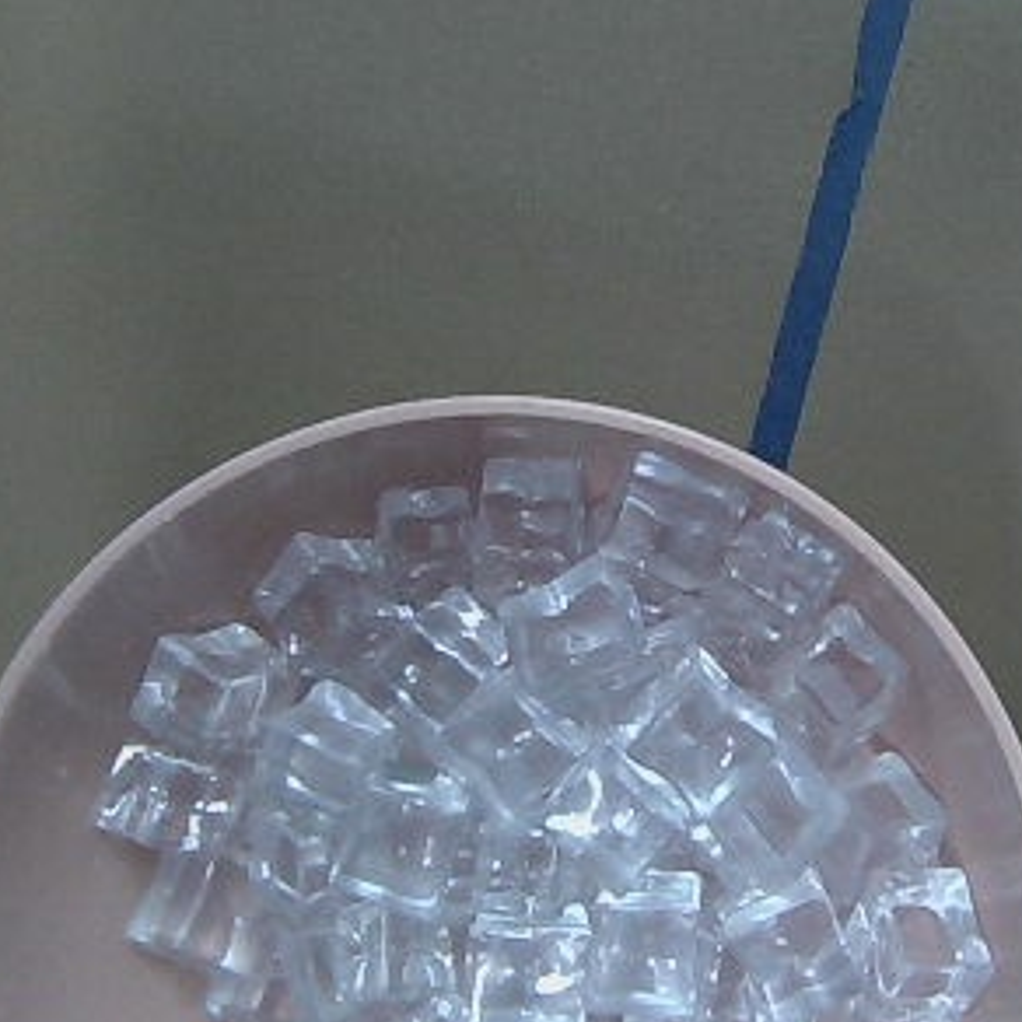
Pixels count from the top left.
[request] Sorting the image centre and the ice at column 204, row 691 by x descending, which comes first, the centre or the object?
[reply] The centre.
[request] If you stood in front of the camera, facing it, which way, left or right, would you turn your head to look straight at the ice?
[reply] Right.
